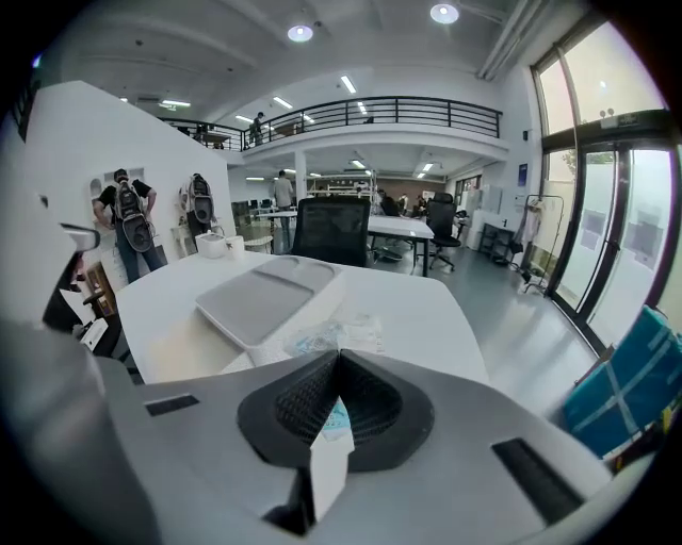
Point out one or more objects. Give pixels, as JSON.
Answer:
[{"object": "packet", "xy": [333, 340]}]

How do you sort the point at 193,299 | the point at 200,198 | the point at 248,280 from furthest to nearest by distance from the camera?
the point at 200,198 → the point at 193,299 → the point at 248,280

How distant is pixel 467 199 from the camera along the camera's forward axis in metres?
3.370

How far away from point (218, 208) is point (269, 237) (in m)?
2.072

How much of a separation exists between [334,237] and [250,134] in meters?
5.860

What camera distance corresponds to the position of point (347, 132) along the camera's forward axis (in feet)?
10.032

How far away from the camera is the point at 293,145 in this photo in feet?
12.080

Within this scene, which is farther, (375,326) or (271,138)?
(271,138)

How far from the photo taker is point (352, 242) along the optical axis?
0.953 m

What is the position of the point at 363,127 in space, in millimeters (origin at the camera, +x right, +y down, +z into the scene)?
(533, -3265, 2896)

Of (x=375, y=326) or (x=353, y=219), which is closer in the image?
(x=375, y=326)

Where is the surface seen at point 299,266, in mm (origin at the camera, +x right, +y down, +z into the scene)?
(-91, -10, 356)

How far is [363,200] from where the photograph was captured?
3.028 feet

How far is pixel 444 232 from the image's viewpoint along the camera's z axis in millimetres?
2185

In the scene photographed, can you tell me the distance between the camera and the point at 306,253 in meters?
1.020

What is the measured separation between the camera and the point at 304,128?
335.1 centimetres

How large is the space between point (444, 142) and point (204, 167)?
16.804 feet

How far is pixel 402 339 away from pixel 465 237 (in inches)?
166.47
